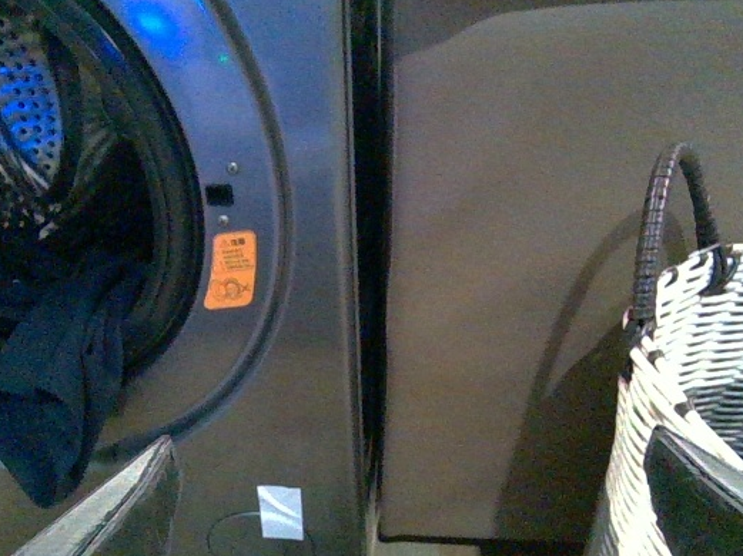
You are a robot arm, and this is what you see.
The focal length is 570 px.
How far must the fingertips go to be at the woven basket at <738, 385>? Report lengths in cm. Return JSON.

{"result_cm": 36.5}

